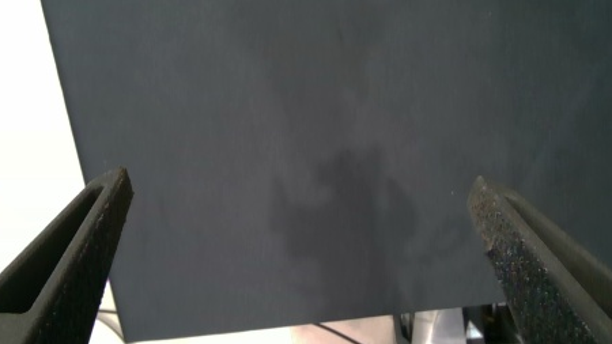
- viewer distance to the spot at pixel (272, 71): 42 cm
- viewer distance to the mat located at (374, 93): 41 cm
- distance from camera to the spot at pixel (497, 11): 40 cm
